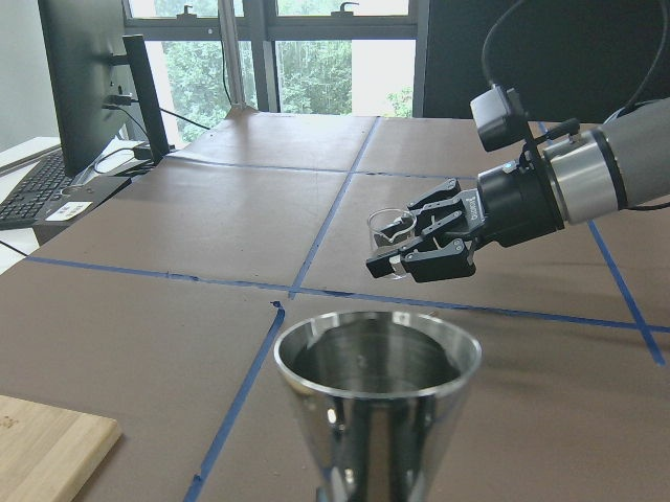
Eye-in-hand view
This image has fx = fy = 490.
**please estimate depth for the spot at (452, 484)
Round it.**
15 inches

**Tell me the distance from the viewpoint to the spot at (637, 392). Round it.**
18 inches

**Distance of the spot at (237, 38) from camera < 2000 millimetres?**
yes

